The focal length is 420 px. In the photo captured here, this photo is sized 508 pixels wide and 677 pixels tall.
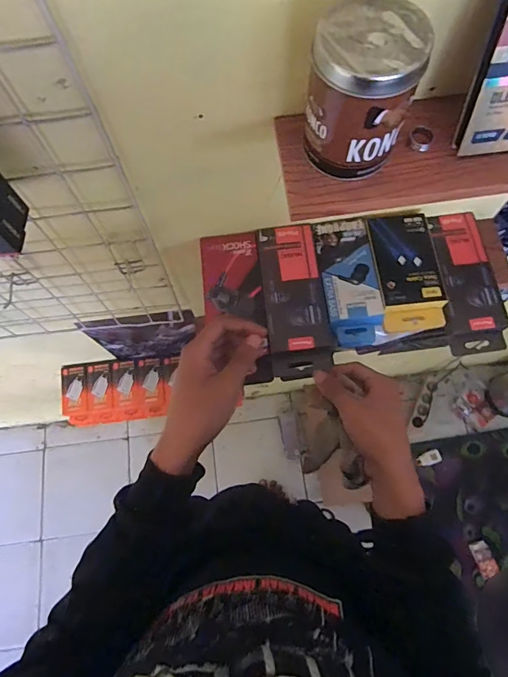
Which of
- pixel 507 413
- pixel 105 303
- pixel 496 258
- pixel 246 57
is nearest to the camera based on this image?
pixel 246 57

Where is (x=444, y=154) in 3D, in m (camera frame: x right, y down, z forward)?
(0.160, -0.154, 0.351)

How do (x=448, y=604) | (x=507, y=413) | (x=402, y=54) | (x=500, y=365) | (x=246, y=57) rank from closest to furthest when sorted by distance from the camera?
(x=402, y=54) < (x=246, y=57) < (x=448, y=604) < (x=507, y=413) < (x=500, y=365)

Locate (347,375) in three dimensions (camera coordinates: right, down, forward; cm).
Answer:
(10.8, 4.3, 48.3)

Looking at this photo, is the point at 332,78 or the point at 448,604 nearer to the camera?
the point at 332,78

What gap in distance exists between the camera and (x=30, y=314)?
25.54 inches

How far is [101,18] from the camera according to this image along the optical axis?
0.28 meters

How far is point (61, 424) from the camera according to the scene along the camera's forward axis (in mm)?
1496

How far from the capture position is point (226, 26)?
0.29m

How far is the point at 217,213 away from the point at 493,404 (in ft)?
4.53

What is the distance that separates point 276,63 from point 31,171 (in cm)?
24.1

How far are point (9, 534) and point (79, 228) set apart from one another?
138.0 cm

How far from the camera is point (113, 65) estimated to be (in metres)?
0.31

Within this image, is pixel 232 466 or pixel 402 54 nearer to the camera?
pixel 402 54

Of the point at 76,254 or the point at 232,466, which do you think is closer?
the point at 76,254

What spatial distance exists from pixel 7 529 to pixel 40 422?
0.37 meters

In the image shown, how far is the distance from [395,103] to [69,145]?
273 mm

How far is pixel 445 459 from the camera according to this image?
1464 mm

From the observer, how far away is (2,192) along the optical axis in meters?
0.35

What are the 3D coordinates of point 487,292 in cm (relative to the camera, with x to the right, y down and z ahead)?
(28.9, -5.7, 51.7)

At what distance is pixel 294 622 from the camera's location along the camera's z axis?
332mm

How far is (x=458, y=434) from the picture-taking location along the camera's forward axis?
148.1 centimetres

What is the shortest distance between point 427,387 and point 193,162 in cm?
127.1
